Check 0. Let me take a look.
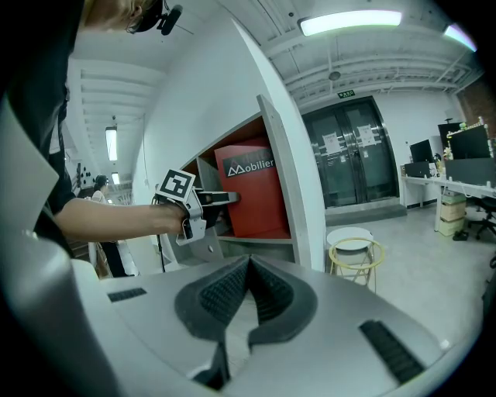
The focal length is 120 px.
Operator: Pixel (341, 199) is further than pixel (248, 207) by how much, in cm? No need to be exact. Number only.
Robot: 209
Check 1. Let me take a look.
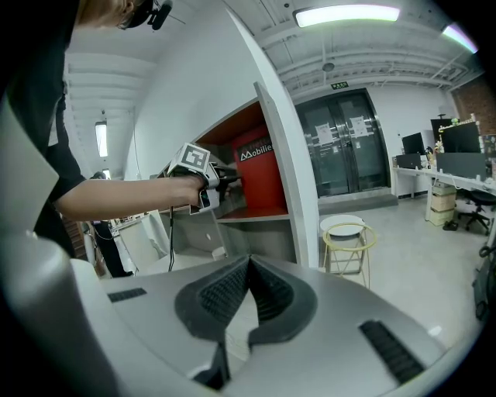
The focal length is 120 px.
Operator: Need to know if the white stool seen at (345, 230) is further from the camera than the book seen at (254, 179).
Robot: yes
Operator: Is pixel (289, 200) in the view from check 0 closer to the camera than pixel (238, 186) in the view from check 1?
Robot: yes
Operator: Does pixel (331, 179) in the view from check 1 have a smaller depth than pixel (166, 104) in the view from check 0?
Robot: no
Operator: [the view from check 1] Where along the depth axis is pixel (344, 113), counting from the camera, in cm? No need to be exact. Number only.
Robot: 192
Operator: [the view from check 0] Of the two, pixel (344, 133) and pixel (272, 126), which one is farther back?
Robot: pixel (344, 133)
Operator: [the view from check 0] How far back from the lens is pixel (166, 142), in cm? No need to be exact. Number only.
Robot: 85
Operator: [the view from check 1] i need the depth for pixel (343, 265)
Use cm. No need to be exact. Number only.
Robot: 87
